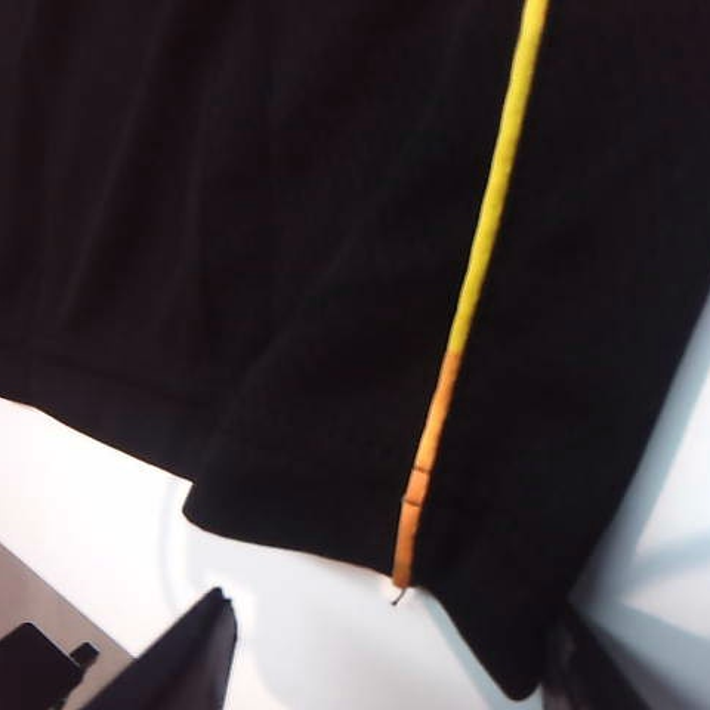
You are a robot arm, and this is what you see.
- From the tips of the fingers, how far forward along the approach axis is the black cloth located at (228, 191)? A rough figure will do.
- ~7 cm
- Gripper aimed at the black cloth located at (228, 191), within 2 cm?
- no
